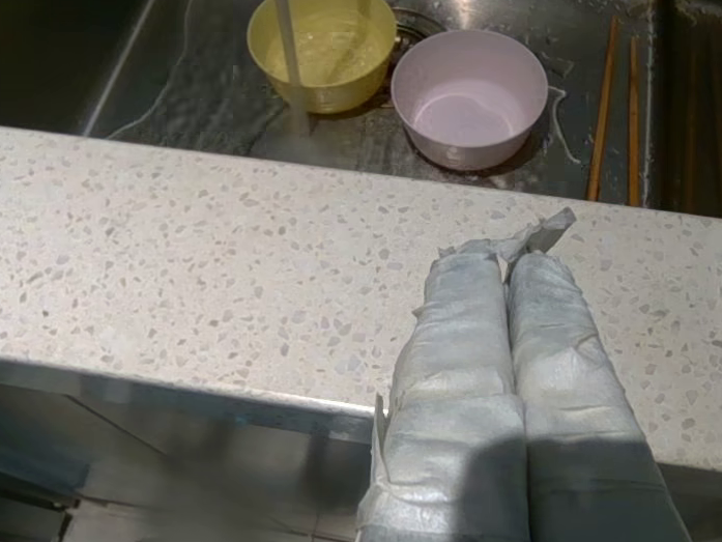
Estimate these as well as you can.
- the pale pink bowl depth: 57.8 cm
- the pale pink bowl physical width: 12.1 cm
